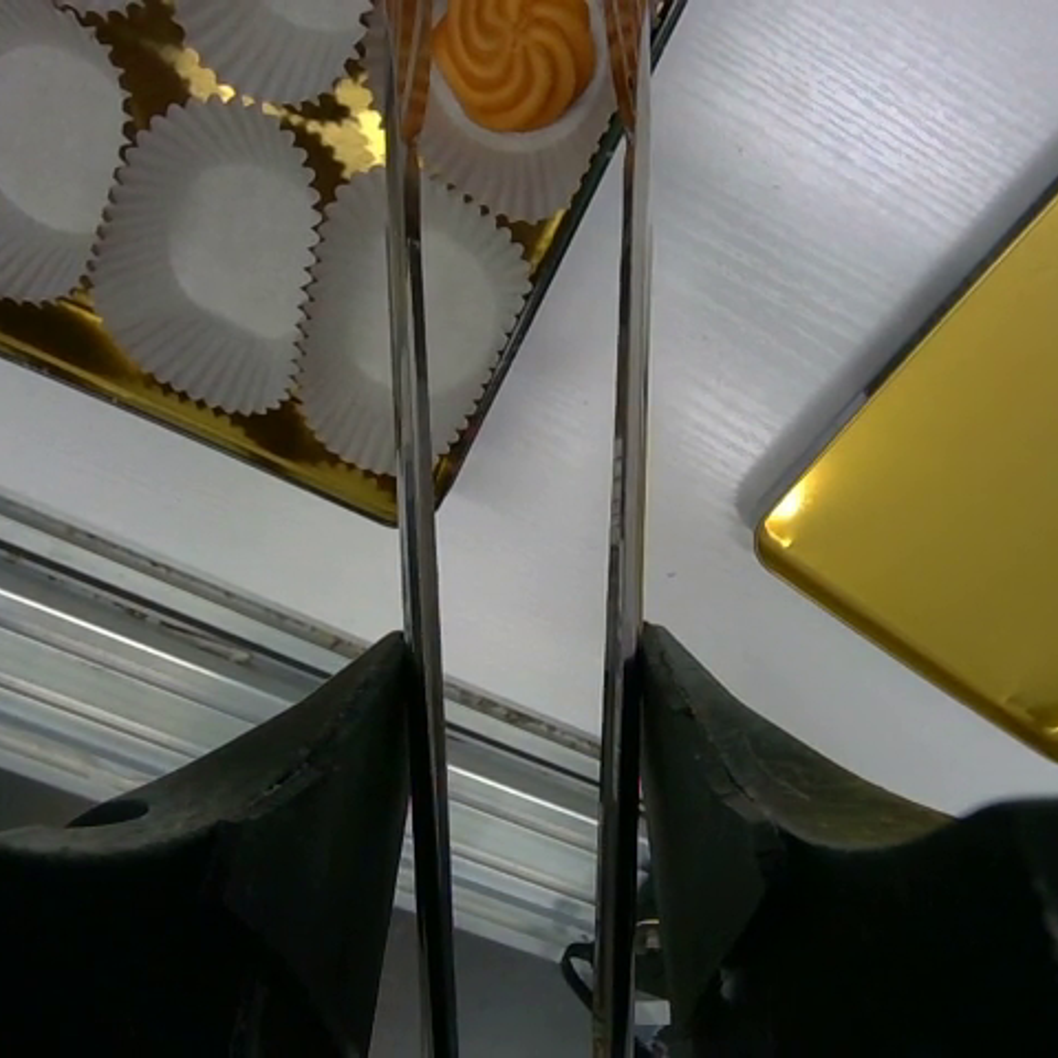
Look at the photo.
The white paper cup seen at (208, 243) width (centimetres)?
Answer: About 5.4 cm
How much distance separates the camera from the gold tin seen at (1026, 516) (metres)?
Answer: About 0.295 m
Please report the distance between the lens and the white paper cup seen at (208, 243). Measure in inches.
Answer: About 9.1 in
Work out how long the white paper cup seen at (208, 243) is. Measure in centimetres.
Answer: About 7.6 cm
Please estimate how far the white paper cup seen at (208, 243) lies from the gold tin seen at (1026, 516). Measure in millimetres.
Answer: About 271 mm
